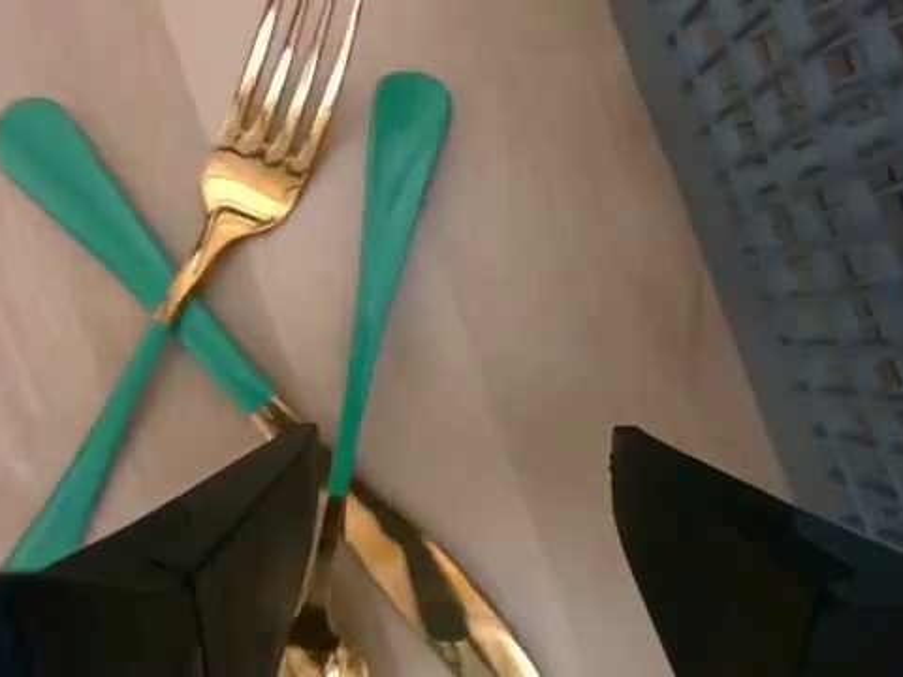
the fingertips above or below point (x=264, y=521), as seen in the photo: above
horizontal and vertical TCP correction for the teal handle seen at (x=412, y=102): left 1.0 centimetres / up 5.9 centimetres
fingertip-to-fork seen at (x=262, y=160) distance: 9.4 centimetres
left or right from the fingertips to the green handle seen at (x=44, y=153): left
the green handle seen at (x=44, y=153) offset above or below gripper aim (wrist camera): up 4.7 centimetres
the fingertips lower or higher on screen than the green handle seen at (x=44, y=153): lower
